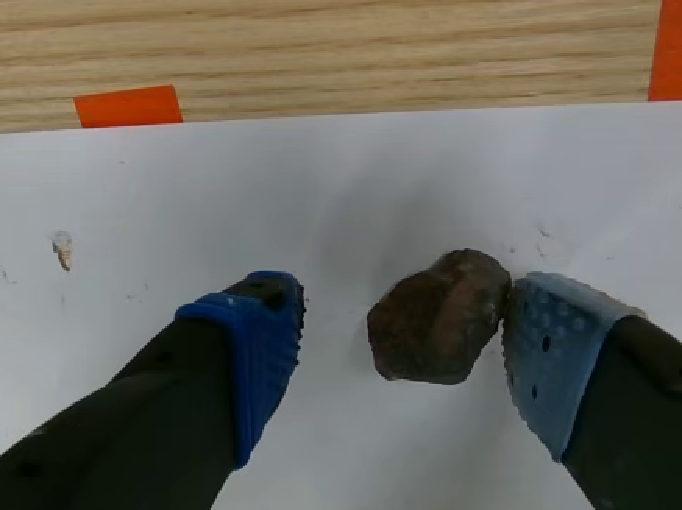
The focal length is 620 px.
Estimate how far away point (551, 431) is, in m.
0.12
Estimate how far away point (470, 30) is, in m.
0.11
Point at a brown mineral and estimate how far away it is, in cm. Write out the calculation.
Location: (439, 317)
Edge pixels: (384, 377), (499, 263)
Apparent size = √((499 − 384)² + (377 − 263)²) = 162 px
Actual size ≈ 3.3 cm
Distance from the camera = focal length × actual size / apparent size = 620 × 3.3 / 162 = 12.6 cm
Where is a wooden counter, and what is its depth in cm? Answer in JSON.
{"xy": [298, 13], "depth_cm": 10.7}
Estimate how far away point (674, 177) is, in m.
0.11
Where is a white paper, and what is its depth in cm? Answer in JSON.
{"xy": [454, 169], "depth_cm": 11.7}
